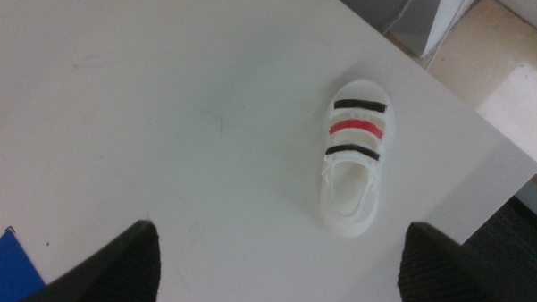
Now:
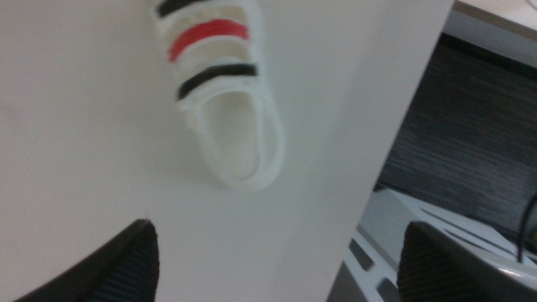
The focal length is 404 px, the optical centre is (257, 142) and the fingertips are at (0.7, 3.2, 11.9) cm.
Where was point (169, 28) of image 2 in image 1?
[336, 115]
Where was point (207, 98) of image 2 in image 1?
[342, 160]
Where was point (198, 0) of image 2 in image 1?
[361, 107]
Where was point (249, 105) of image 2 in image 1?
[364, 177]
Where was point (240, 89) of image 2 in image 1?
[364, 164]
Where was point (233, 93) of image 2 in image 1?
[359, 164]
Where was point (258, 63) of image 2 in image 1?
[381, 155]
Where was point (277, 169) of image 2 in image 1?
[365, 227]
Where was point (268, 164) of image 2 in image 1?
[360, 221]
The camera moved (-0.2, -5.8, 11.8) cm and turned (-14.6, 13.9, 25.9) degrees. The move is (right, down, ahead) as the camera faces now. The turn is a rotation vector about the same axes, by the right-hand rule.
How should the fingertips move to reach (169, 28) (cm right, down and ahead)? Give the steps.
Match in image 1: (336, 115)
Lens distortion: small
Without the rotation = (336, 115) rotated by (14.6, -13.9, -25.9) degrees = (197, 0)
Parallax in x = 197 − 169 = 28 px
Pixels from centre = 197 − 257 = -60 px
Depth = (focal length × move right − pixels from centre × move ahead) / parallax = (404 × (-0.2) − (-60) × 11.8) / 28 = (-80.8 − (-708)) / 28 = 627.2 / 28 = 22.4 cm
Right of the camera = (x − centre x) × depth / focal length = (169 − 257) × 22.4 / 404 = -4.9 cm
Down from the camera = (y − centre y) × depth / focal length = (28 − 142) × 22.4 / 404 = -6.3 cm
Offset = (right, down, depth) − fingertips = (-4.9, -6.3, 22.4) − (0.7, 3.2, 11.9) = (-5.6, -9.5, 10.5) cm
Between the fingers? no
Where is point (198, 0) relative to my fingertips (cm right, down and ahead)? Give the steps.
Match in image 1: (361, 107)
Lens distortion: small
Without the rotation = (361, 107) rotated by (14.6, -13.9, -25.9) degrees = (217, -18)
Parallax in x = 217 − 198 = 19 px
Pixels from centre = 217 − 257 = -40 px
Depth = (focal length × move right − pixels from centre × move ahead) / parallax = (404 × (-0.2) − (-40) × 11.8) / 19 = (-80.8 − (-472)) / 19 = 391.2 / 19 = 20.6 cm
Right of the camera = (x − centre x) × depth / focal length = (198 − 257) × 20.6 / 404 = -3.0 cm
Down from the camera = (y − centre y) × depth / focal length = (0 − 142) × 20.6 / 404 = -7.2 cm
Offset = (right, down, depth) − fingertips = (-3.0, -7.2, 20.6) − (0.7, 3.2, 11.9) = (-3.7, -10.4, 8.7) cm
Between the fingers? no
